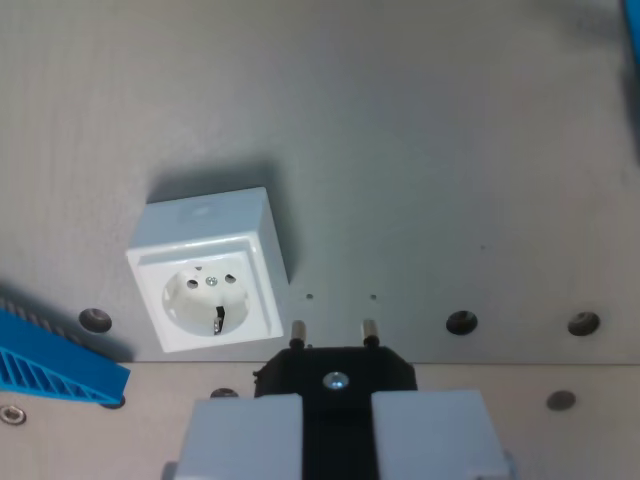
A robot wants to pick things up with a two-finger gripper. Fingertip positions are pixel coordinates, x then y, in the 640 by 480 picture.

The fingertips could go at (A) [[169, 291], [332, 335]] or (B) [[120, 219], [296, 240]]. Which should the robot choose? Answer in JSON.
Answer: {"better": "B", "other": "finger_hits_object"}

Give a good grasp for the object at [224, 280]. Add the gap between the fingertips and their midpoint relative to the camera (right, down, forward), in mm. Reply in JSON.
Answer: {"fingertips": [[127, 239], [300, 289]], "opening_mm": 90, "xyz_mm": [-54, 8, 306]}

